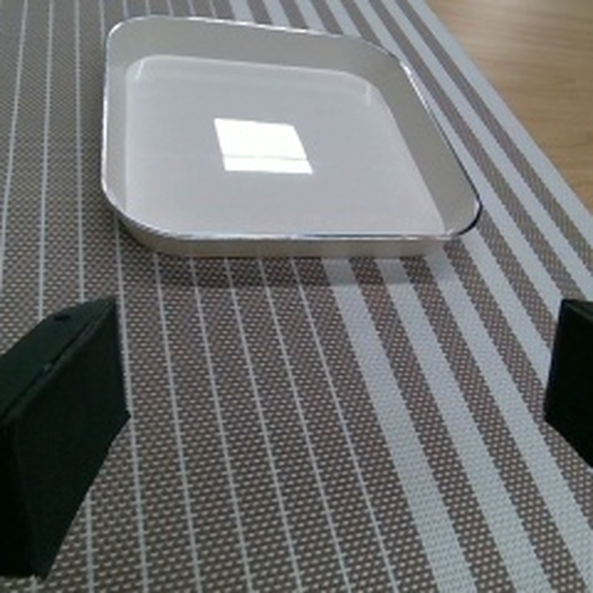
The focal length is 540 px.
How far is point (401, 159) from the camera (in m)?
0.260
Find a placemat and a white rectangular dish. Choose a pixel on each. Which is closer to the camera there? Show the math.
Placemat: at (337, 460), depth ≈ 16.1 cm
White rectangular dish: at (280, 154), depth ≈ 24.4 cm
Compare the depths: 16.1 < 24.4
Answer: placemat
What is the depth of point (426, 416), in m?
0.177
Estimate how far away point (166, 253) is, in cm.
19.3
